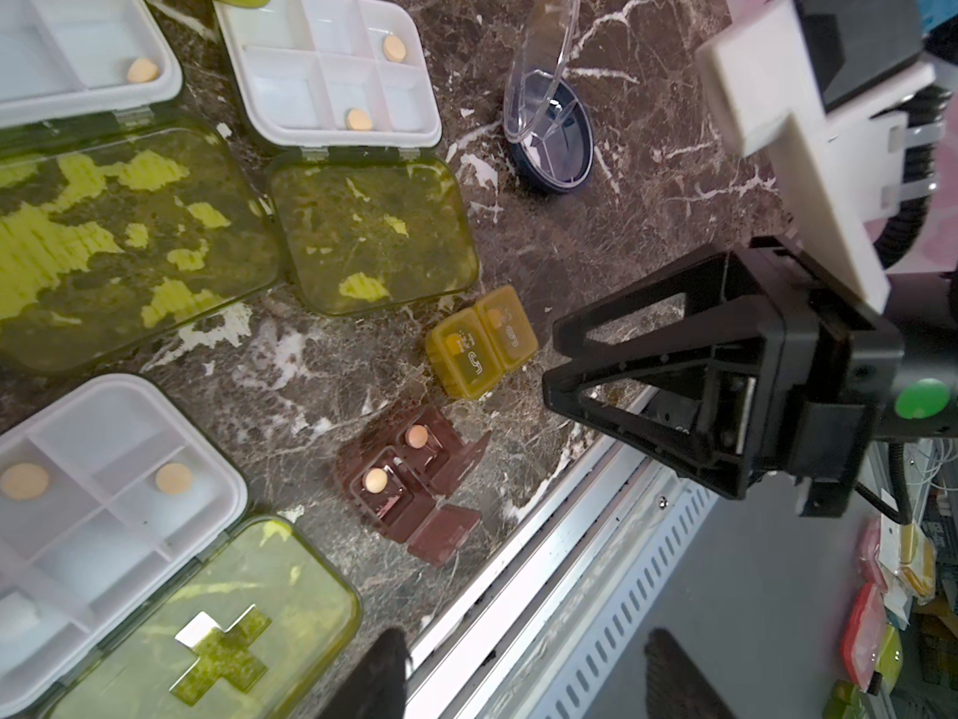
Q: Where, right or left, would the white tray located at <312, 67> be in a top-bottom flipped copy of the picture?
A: left
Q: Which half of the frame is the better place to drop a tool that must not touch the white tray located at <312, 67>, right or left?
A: right
